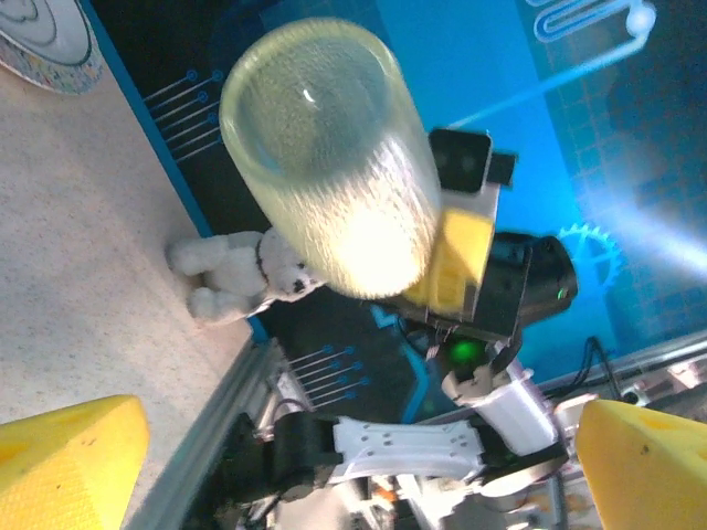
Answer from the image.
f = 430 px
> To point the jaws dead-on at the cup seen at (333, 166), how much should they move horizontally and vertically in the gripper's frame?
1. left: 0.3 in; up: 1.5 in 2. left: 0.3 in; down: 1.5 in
1
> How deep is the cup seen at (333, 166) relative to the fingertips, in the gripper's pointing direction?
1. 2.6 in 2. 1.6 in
1
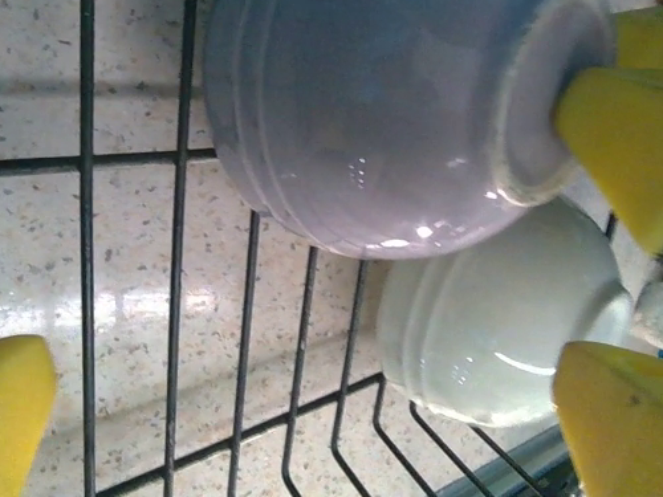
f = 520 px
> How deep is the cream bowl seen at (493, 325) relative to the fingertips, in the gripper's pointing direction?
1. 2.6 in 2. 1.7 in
1
